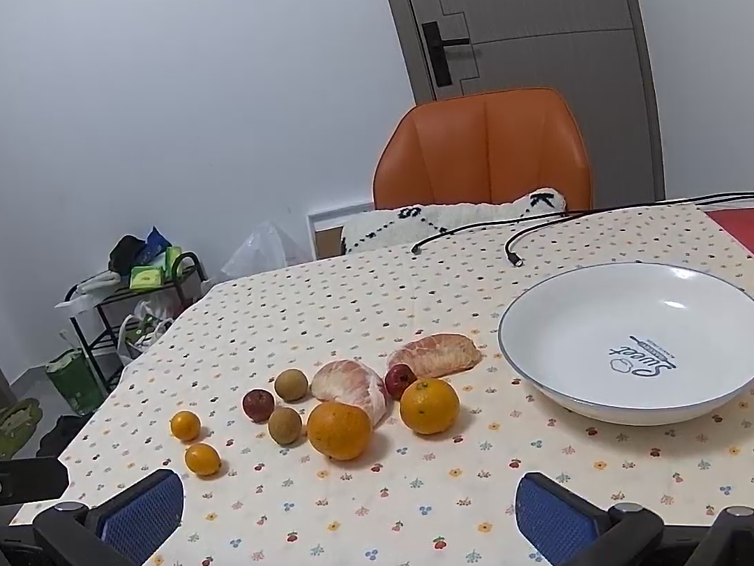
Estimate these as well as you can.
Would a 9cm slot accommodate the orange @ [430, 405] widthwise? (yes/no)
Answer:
Yes
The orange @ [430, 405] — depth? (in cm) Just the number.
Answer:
33.7
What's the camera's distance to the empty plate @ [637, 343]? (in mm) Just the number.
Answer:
363
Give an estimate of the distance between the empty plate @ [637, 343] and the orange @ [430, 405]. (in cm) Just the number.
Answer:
17.9
